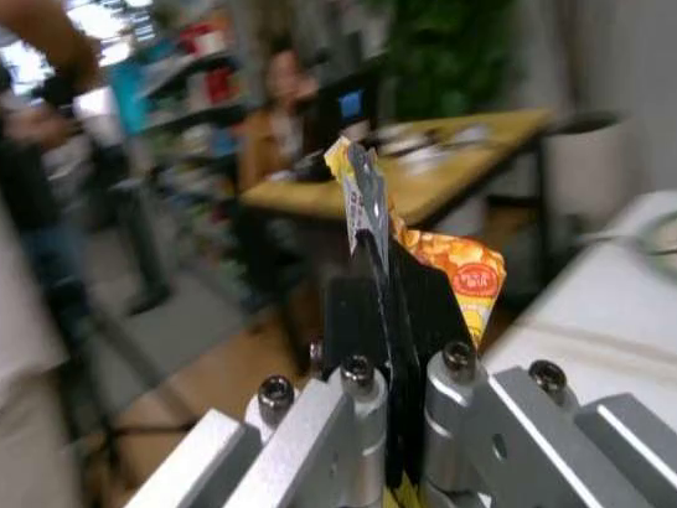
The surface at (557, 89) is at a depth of 87 inches.
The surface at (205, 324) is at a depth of 112 inches.
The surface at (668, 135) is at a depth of 79 inches.
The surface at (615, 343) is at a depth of 18 inches.
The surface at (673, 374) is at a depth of 16 inches.
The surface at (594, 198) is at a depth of 83 inches.
